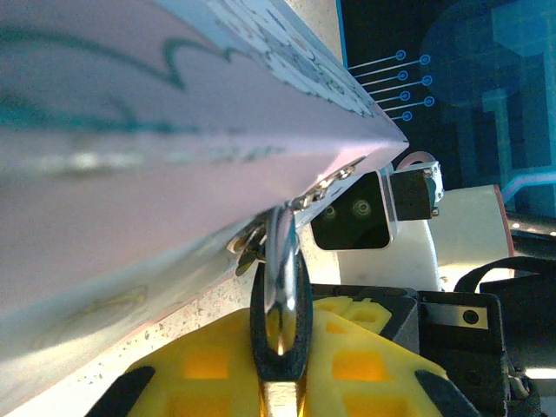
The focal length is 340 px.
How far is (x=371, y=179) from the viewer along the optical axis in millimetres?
155

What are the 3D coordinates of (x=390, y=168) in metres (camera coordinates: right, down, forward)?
(0.055, -0.019, 0.164)

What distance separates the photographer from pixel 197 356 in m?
0.070

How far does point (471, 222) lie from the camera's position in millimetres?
405

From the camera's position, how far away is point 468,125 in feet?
1.874

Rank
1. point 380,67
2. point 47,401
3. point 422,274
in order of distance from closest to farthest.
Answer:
point 47,401 < point 422,274 < point 380,67

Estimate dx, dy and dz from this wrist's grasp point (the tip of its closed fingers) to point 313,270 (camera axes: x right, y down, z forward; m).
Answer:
(0.038, 0.036, 0.288)

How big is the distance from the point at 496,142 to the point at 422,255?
507 mm

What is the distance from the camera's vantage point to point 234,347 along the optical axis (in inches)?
2.79

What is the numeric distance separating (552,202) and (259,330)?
0.638 meters

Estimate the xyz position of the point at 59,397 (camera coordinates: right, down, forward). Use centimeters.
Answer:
(-8.6, 7.5, 13.2)

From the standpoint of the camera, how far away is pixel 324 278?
1.345 ft

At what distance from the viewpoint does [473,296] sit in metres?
0.148

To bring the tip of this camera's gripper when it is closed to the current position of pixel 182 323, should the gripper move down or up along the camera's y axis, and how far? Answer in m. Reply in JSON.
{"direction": "down", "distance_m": 0.033}

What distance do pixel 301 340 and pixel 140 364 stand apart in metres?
0.032

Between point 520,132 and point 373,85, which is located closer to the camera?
point 520,132

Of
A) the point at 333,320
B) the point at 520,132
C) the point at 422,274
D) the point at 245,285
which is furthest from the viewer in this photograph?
the point at 520,132

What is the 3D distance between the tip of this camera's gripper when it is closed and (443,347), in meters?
0.097

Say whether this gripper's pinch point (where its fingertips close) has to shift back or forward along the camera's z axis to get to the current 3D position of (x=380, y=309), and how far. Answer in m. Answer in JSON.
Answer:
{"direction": "forward", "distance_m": 0.040}

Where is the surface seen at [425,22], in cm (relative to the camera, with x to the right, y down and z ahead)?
(25.8, -32.5, 58.5)

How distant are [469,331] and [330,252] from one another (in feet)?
0.964

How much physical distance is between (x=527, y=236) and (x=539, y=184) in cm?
9.6

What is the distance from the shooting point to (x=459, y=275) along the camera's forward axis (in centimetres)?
39.8

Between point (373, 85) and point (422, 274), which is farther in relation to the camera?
point (373, 85)

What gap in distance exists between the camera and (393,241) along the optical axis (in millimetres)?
158

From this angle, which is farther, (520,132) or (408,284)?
(520,132)
